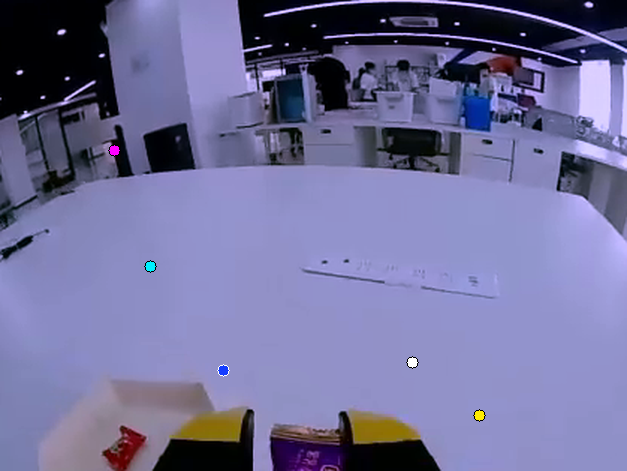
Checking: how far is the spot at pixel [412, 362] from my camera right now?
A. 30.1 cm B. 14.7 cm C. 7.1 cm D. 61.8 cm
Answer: A. 30.1 cm
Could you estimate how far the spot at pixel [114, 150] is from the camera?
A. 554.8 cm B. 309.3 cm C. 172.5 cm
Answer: B. 309.3 cm
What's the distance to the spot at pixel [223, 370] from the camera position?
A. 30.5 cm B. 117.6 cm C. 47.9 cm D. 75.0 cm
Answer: A. 30.5 cm
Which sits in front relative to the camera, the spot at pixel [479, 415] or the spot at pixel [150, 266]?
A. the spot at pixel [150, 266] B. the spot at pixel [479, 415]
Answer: B. the spot at pixel [479, 415]
